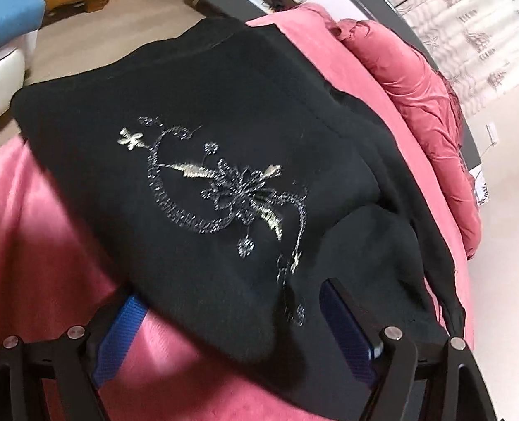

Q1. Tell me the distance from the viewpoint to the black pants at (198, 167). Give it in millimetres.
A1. Measured from the camera, the black pants at (198, 167) is 125 millimeters away.

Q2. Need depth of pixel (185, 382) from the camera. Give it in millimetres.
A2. Pixel (185, 382) appears at a camera distance of 102 millimeters.

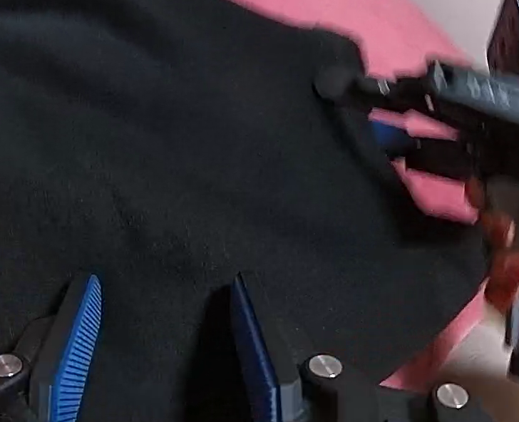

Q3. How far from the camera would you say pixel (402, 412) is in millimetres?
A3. Pixel (402, 412) has a depth from the camera of 77 millimeters.

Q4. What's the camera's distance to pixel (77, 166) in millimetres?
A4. The distance between the lens and pixel (77, 166) is 137 millimeters.

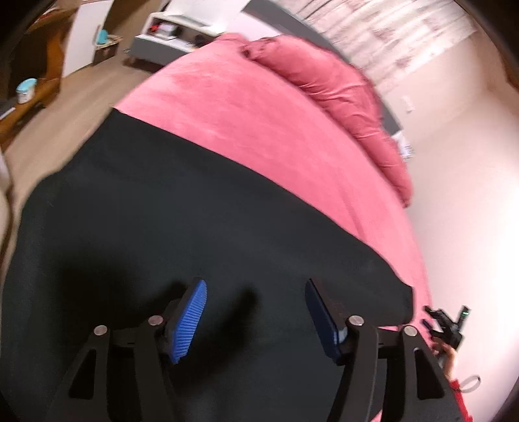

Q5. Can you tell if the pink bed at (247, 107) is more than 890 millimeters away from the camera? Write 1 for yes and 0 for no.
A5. 0

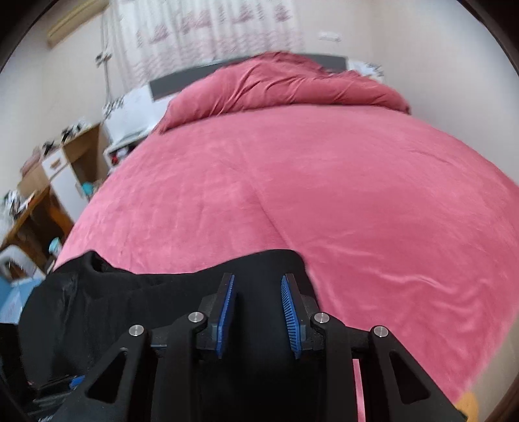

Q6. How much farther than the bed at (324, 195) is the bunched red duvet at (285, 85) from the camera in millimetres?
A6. From the camera, the bunched red duvet at (285, 85) is more distant than the bed at (324, 195) by 586 millimeters.

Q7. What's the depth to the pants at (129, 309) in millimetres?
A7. The estimated depth of the pants at (129, 309) from the camera is 143 millimeters.

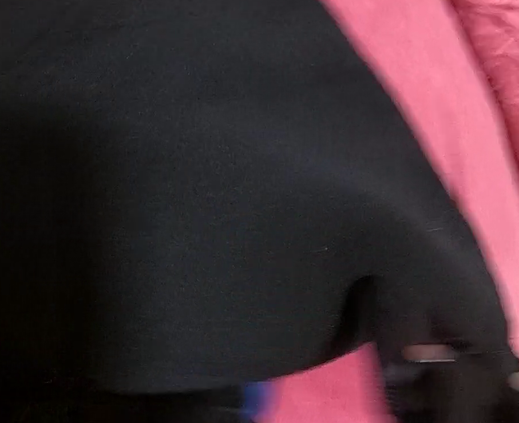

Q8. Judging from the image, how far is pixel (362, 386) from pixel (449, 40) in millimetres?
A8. Pixel (362, 386) and pixel (449, 40) are 597 millimeters apart.

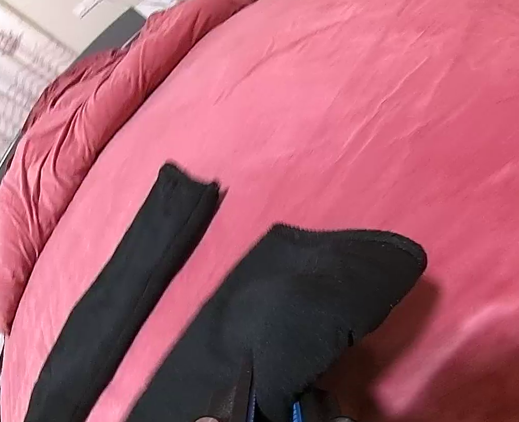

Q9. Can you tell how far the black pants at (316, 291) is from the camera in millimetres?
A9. The black pants at (316, 291) sits 124 millimeters from the camera.

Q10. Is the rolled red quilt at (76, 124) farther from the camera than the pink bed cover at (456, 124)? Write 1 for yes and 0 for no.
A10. 1

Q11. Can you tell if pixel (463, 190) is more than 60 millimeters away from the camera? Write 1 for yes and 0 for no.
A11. 1

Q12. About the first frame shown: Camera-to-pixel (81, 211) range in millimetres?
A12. Seen from the camera, pixel (81, 211) lies at a depth of 97 millimeters.

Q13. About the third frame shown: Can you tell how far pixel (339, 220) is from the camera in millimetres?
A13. The depth of pixel (339, 220) is 359 millimeters.

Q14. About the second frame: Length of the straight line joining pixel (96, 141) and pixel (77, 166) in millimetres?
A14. The real-world distance between pixel (96, 141) and pixel (77, 166) is approximately 14 millimeters.

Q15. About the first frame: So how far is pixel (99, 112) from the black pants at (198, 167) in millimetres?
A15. Going straight from pixel (99, 112) to the black pants at (198, 167) covers 62 millimeters.

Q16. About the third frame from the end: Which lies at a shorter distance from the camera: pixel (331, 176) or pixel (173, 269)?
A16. Comparing how far pixel (331, 176) and pixel (173, 269) are from the camera, the nearer is pixel (173, 269).

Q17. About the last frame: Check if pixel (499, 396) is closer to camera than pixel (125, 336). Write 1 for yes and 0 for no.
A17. 1

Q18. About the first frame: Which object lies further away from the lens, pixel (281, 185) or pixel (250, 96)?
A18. Comparing how far pixel (281, 185) and pixel (250, 96) are from the camera, the farther is pixel (250, 96).

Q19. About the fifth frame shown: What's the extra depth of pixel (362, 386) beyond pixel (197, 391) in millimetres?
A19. The difference in camera distance, pixel (362, 386) minus pixel (197, 391), is 66 millimeters.

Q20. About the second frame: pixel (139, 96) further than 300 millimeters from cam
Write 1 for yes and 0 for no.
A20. 0

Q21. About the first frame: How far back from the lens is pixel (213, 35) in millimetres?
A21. Seen from the camera, pixel (213, 35) lies at a depth of 221 millimeters.

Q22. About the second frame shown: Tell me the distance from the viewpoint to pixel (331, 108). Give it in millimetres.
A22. The camera sees pixel (331, 108) at a depth of 232 millimeters.

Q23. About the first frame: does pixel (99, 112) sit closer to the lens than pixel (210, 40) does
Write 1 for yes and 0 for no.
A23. 1

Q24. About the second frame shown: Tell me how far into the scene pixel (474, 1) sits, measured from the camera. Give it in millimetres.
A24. The z-distance from the camera to pixel (474, 1) is 1592 millimeters.

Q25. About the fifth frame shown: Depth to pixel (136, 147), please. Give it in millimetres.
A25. The camera sees pixel (136, 147) at a depth of 85 millimeters.

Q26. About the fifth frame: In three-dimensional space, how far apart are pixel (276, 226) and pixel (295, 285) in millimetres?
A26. Pixel (276, 226) and pixel (295, 285) are 18 millimeters apart.

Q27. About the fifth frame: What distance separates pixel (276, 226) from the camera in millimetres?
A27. Relative to the camera, pixel (276, 226) sits at a depth of 100 millimeters.

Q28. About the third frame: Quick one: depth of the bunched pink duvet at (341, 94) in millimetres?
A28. The distance from the camera to the bunched pink duvet at (341, 94) is 780 millimeters.

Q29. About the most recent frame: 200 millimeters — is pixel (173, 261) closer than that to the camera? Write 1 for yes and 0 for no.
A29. 0

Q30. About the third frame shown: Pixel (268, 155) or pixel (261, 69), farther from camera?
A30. Of pixel (268, 155) and pixel (261, 69), the one with the larger depth is pixel (261, 69).

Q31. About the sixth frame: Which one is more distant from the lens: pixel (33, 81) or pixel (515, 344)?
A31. Between pixel (33, 81) and pixel (515, 344), the object deeper in the scene is pixel (33, 81).

